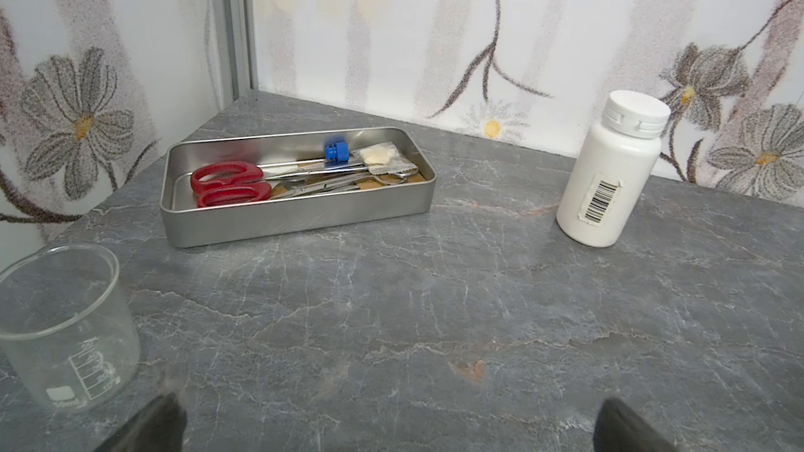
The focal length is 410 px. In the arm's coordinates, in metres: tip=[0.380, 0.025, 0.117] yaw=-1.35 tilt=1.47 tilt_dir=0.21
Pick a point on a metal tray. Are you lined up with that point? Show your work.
Metal tray: pixel (293, 217)
Where the gripper would land if lowered straight down: below the image
Error right in the image ≈ -0.054 m
Error up in the image ≈ 0.181 m
Image right, in the arm's axes = (cos(yaw), sin(yaw)) = (cos(-1.35), sin(-1.35)) = (0.219, -0.976)
Image up, in the arm's axes = (-sin(yaw), cos(yaw)) = (0.976, 0.219)
Move = error right × image right + error up × image up = -0.054 × (0.219, -0.976) + 0.181 × (0.976, 0.219) = (0.165, 0.092) m
New position = tip + move = (0.380, 0.025) + (0.165, 0.092) = (0.545, 0.117) m
Distance to move = √(0.165² + 0.092²) = 0.189 m
Lined up (within 0.02 m)? 0.189 ≥ 0.02, so no
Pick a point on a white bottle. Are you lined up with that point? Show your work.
White bottle: pixel (609, 170)
Where the gripper would land if lowered straight down: below the image
Error right in the image ≈ 0.171 m
Error up in the image ≈ 0.204 m
Image right, in the arm's axes = (cos(yaw), sin(yaw)) = (cos(-1.35), sin(-1.35)) = (0.219, -0.976)
Image up, in the arm's axes = (-sin(yaw), cos(yaw)) = (0.976, 0.219)
Move = error right × image right + error up × image up = 0.171 × (0.219, -0.976) + 0.204 × (0.976, 0.219) = (0.237, -0.122) m
New position = tip + move = (0.380, 0.025) + (0.237, -0.122) = (0.617, -0.097) m
Distance to move = √(0.237² + (-0.122)²) = 0.267 m
Lined up (within 0.02 m)? 0.267 ≥ 0.02, so no
